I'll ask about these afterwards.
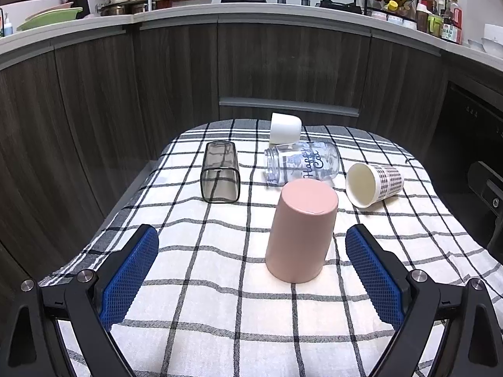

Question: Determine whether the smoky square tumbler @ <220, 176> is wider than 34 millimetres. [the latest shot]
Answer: Yep.

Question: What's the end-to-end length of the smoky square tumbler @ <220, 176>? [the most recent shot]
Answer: 104 millimetres.

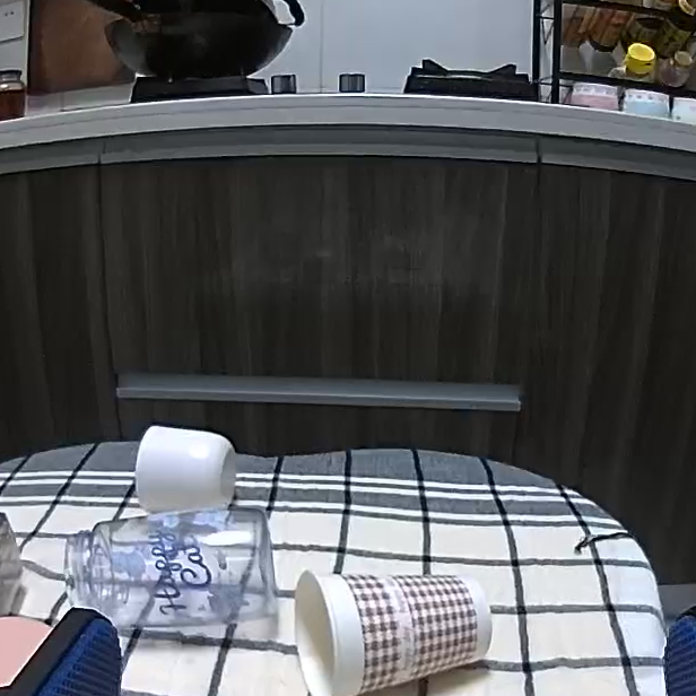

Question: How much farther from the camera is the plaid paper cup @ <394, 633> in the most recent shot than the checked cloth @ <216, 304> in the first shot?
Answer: 115 millimetres.

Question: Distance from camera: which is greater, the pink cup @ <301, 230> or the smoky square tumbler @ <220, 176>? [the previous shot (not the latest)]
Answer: The smoky square tumbler.

